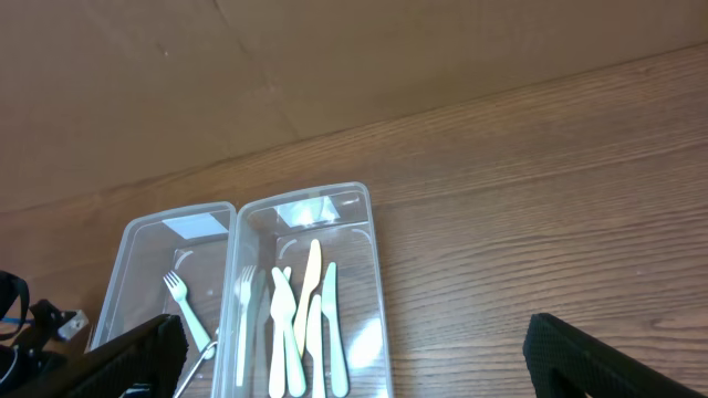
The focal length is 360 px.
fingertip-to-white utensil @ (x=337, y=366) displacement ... 18 millimetres to the left, 310 millimetres down, 250 millimetres forward
